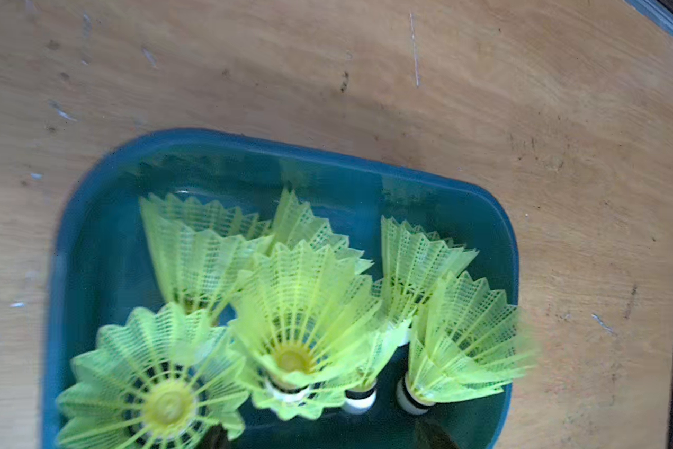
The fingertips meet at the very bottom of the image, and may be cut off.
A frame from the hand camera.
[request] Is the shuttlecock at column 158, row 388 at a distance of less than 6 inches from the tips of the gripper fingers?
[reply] yes
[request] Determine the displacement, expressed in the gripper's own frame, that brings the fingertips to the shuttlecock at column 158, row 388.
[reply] 2.6 inches to the left, 1.3 inches down and 1.8 inches forward
